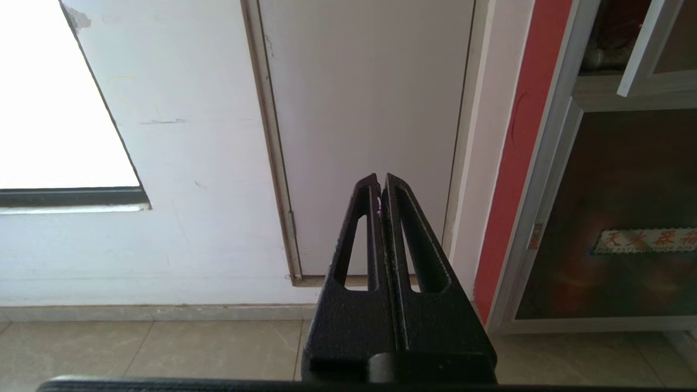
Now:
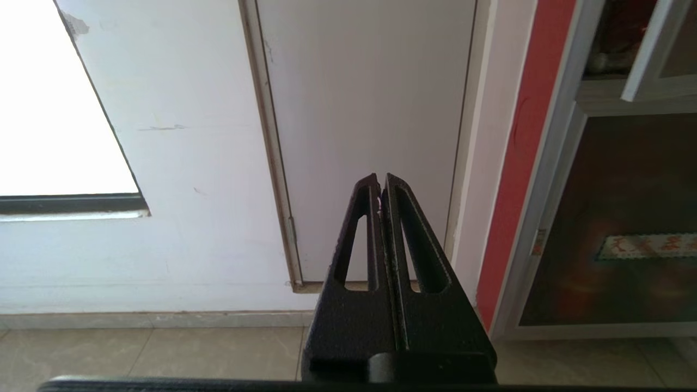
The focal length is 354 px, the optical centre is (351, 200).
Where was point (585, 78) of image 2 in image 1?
[581, 74]
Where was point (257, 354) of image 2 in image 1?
[257, 346]
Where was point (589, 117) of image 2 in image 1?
[585, 113]
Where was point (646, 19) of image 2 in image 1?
[642, 16]
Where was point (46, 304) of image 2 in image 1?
[47, 296]
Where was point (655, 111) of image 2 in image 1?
[651, 107]
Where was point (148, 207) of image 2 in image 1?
[149, 200]
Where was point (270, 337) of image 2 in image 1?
[270, 330]
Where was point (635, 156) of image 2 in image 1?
[631, 151]
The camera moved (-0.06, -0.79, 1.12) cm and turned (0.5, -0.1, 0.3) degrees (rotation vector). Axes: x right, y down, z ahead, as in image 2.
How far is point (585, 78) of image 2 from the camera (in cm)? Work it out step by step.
Match in image 1: (581, 74)
Lens distortion: small
Without the rotation = (581, 74) rotated by (-0.5, 0.1, -0.3) degrees = (581, 76)
Disparity in x = 581 - 585 = -4 px, too small to triangulate
Estimated depth ≈ 69.6 cm
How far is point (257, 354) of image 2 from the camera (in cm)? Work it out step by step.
Match in image 1: (257, 346)
Lens distortion: small
Without the rotation = (257, 346) rotated by (-0.5, 0.1, -0.3) degrees = (258, 350)
Disparity in y = 350 - 354 = -4 px, too small to triangulate
Estimated depth ≈ 133.0 cm
